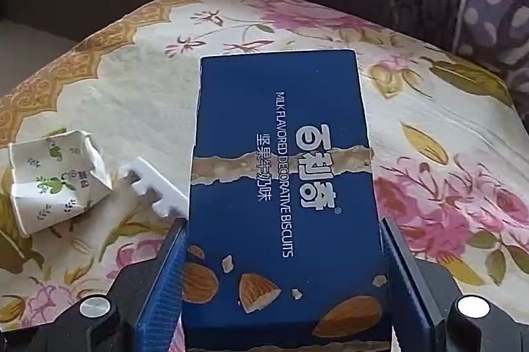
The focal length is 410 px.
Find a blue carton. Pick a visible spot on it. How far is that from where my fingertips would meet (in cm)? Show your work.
Where the fingertips would meet: pixel (290, 241), depth ≈ 12.9 cm
Blue carton: pixel (285, 282), depth ≈ 10.1 cm
Ahead = object depth − fingertip depth = 10.1 − 12.9 = -2.8 cm
Right of the fingertips ≈ -0.2 cm
Down from the fingertips ≈ 0.4 cm
Total distance = √(ahead² + right² + down²) = √((-2.8)² + (-0.2)² + 0.4²) = 2.8 cm
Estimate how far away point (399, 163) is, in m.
0.317
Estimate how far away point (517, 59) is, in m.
0.433
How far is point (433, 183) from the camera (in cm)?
30.3
